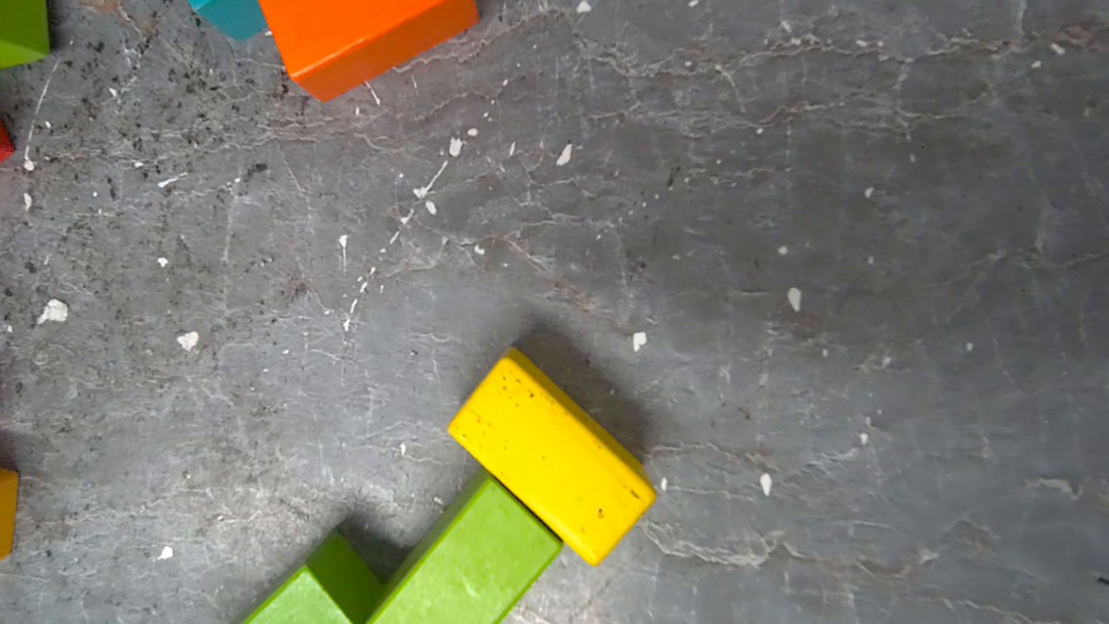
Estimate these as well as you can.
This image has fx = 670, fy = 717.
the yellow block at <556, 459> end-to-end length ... 5.8 cm
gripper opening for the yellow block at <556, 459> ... 3.1 cm
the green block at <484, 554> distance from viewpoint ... 19.8 cm
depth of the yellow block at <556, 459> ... 19.6 cm
